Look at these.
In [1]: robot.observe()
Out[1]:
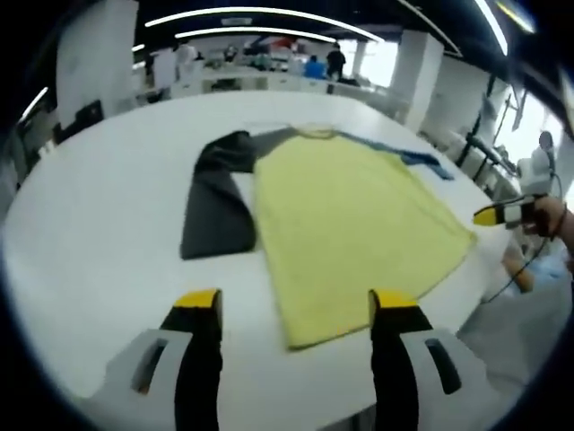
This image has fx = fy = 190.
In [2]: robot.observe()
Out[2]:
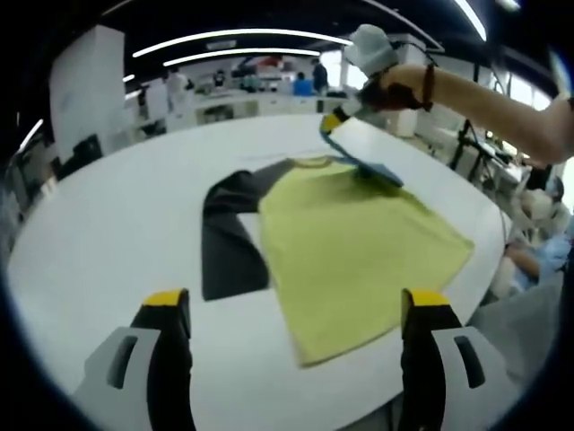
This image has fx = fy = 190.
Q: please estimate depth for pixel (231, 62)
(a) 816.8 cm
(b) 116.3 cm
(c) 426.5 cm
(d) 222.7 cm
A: (c) 426.5 cm
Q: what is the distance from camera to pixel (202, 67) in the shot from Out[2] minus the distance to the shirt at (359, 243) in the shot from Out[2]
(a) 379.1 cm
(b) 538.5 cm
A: (a) 379.1 cm
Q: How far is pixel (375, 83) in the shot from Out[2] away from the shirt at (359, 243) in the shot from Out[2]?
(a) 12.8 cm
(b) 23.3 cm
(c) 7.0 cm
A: (b) 23.3 cm
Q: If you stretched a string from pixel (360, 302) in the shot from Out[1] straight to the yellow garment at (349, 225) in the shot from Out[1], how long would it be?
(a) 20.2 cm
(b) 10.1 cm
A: (b) 10.1 cm
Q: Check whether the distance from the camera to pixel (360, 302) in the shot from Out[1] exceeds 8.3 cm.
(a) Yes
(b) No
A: (a) Yes
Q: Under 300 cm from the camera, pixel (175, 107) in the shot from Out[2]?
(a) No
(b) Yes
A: (b) Yes
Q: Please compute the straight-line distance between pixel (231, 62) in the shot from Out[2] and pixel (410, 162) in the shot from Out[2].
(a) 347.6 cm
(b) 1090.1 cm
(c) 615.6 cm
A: (c) 615.6 cm
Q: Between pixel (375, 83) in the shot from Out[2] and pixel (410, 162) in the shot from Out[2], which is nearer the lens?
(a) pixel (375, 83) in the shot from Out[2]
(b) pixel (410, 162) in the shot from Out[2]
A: (a) pixel (375, 83) in the shot from Out[2]
